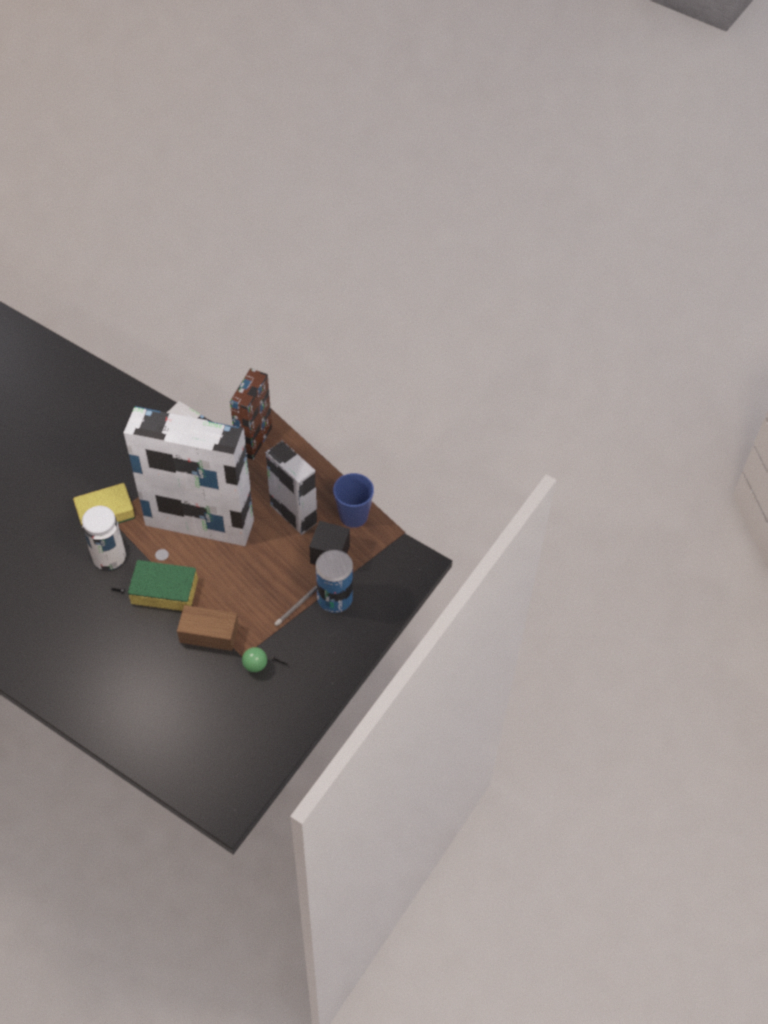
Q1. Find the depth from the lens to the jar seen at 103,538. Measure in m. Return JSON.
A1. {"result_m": 2.48}

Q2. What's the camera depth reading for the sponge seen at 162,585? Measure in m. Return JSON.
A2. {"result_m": 2.51}

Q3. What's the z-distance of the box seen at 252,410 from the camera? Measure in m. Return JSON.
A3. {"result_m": 2.61}

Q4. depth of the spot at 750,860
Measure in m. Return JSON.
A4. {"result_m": 3.22}

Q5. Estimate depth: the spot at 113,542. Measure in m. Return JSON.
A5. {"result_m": 2.51}

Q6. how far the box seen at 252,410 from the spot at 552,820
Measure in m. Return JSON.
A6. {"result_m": 1.31}

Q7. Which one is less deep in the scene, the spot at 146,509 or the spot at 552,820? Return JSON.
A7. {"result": "spot at 146,509"}

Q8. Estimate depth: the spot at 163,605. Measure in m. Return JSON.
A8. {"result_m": 2.52}

